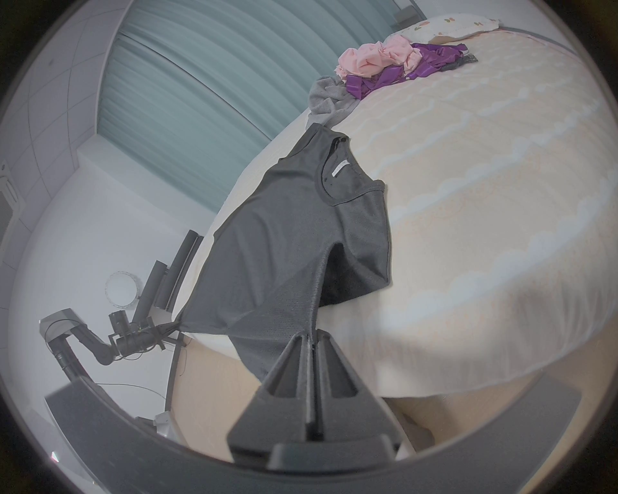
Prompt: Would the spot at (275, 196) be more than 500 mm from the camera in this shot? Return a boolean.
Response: false

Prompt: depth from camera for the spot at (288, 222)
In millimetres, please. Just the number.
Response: 249

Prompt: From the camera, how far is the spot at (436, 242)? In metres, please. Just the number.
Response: 0.098

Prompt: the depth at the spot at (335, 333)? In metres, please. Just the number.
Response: 0.121

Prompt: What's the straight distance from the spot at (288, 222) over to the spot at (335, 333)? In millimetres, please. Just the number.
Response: 173

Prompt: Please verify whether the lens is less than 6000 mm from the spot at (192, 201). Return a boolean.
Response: true

